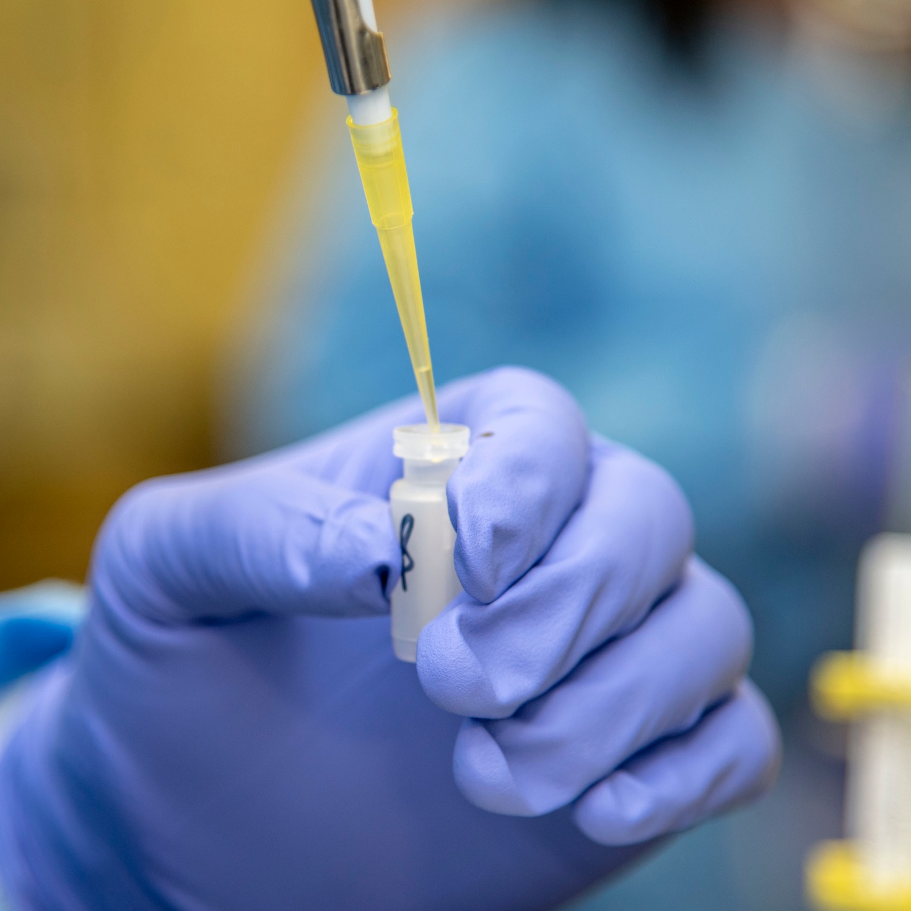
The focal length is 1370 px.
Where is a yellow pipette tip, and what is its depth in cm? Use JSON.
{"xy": [396, 241], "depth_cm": 18.8}
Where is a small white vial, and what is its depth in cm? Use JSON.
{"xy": [423, 528], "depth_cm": 19.1}
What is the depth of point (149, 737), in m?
0.237
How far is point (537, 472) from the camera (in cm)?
19.1
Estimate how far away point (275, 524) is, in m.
0.204
